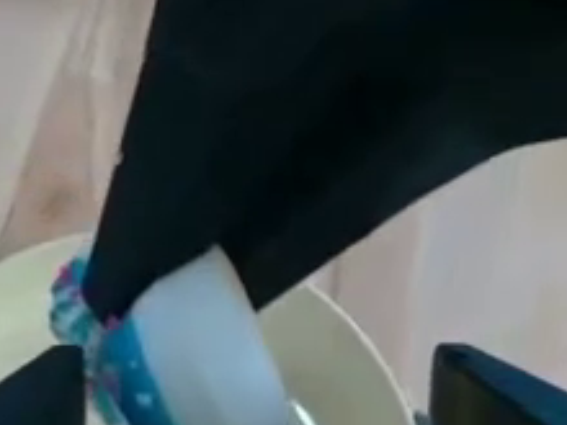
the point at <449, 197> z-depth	39.1 cm
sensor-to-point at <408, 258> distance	37.1 cm
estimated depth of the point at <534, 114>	11.5 cm
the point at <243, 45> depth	9.8 cm
